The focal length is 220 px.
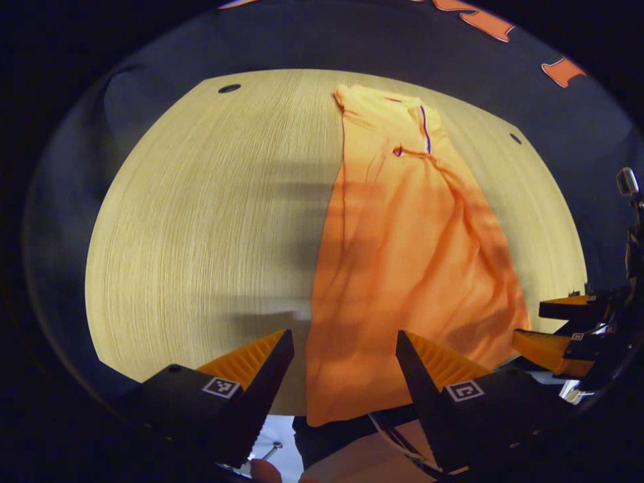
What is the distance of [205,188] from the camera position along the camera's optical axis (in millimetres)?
243

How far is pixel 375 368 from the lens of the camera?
0.559 feet

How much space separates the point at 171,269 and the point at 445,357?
27.2 cm

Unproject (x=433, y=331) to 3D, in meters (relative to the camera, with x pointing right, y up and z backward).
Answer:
(0.114, -0.108, -0.184)

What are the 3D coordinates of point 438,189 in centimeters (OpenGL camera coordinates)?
(15.4, 8.1, -25.0)

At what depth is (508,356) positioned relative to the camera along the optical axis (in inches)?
6.38

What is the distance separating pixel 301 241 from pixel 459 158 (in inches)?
12.21

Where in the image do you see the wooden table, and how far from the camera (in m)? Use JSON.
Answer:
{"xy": [199, 221], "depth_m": 0.225}

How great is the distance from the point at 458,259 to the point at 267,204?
0.770 feet

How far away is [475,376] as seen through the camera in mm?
65

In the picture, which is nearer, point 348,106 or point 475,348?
point 475,348

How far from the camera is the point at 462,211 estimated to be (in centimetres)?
24.0

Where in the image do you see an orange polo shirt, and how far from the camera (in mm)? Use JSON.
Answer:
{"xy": [410, 255], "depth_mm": 213}

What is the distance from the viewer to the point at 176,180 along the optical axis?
0.247m

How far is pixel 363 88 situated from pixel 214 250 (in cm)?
46.7

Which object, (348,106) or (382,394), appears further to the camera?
(348,106)

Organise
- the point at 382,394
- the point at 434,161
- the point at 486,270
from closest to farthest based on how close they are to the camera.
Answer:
the point at 382,394
the point at 486,270
the point at 434,161

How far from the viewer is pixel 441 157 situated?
277 millimetres

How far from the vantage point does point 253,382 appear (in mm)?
79
